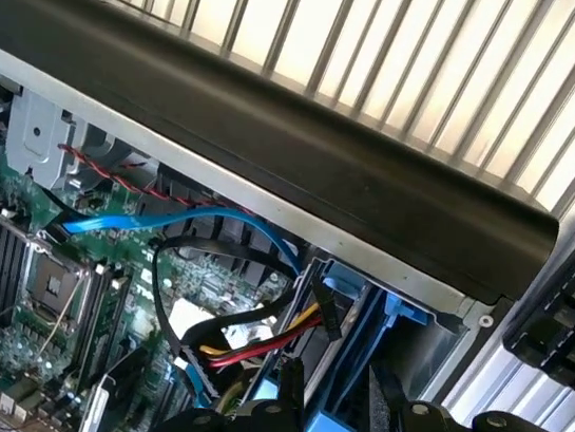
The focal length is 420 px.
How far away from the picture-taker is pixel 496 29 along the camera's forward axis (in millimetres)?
273

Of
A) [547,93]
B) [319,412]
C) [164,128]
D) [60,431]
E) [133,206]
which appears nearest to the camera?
[164,128]

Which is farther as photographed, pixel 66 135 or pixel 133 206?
pixel 133 206

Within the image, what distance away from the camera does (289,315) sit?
0.205 metres

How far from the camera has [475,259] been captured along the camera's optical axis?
0.147m

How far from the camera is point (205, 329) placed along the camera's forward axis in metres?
0.161

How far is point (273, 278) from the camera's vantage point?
0.347 m

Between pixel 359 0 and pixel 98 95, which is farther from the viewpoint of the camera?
pixel 359 0

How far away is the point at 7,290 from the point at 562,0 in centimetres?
56.5

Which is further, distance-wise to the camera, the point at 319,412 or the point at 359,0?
the point at 359,0

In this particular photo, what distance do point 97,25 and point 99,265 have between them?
0.260m

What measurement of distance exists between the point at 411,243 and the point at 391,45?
0.198m

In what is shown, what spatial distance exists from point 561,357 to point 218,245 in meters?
0.247

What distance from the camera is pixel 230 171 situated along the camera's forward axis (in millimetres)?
172

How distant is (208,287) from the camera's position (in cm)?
37.4

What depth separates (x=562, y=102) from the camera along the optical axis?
0.886 feet

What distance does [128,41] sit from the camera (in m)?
0.175

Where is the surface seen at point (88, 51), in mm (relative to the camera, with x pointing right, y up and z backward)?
(-86, 71, -180)

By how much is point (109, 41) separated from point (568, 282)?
30.6 centimetres

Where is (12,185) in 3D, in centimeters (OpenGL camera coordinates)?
(-27.4, 3.0, -42.0)

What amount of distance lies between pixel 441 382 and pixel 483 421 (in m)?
0.080

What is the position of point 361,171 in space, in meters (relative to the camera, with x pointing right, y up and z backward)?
(0.027, 0.016, -0.153)

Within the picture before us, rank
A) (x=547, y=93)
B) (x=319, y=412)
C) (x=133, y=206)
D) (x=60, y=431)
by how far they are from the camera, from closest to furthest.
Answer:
(x=319, y=412) → (x=547, y=93) → (x=133, y=206) → (x=60, y=431)
